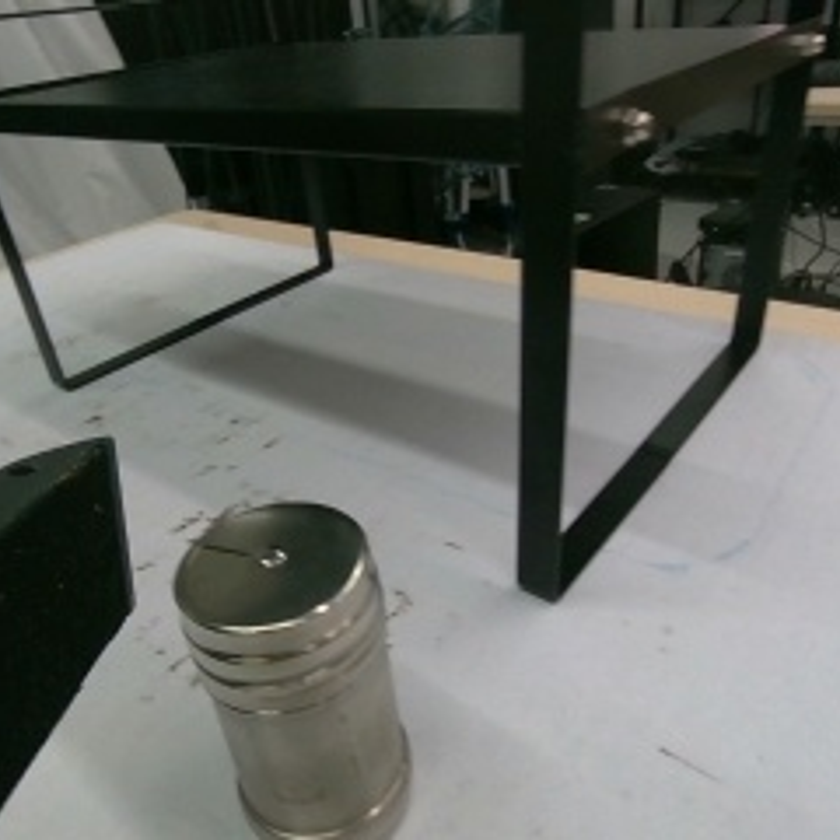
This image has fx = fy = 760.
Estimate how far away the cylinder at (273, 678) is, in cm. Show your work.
Physical size ≈ 3.8 cm
Edges: (207, 689), (390, 659)
Size in pixels = sqrt((390 - 207)^2 + (689 - 659)^2) = 185 px
Depth = focal length * physical size / size in pixels = 760 * 3.8 / 185 = 15.6 cm
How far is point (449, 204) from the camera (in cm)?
241.7
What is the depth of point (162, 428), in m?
0.37
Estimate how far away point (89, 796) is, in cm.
19.9
